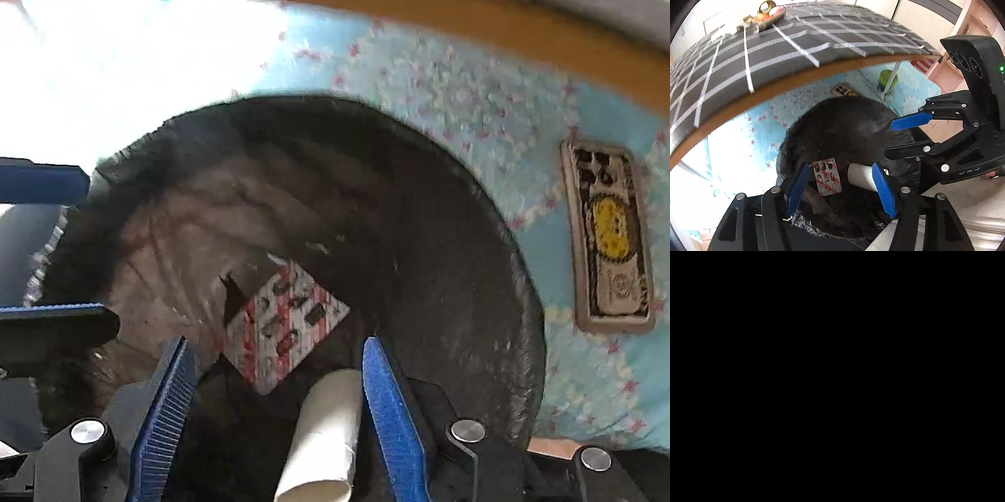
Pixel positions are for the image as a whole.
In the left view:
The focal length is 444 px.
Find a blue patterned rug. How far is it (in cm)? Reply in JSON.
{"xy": [431, 89], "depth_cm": 35.2}
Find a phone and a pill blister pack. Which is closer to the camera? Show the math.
Phone: pixel (608, 246), depth ~ 28.0 cm
Pill blister pack: pixel (287, 323), depth ~ 32.0 cm
Depths: 28.0 < 32.0
Answer: phone
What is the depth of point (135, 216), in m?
0.233
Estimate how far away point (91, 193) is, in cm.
20.7
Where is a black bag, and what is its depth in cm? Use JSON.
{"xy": [468, 233], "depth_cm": 16.3}
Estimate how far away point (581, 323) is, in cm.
27.4
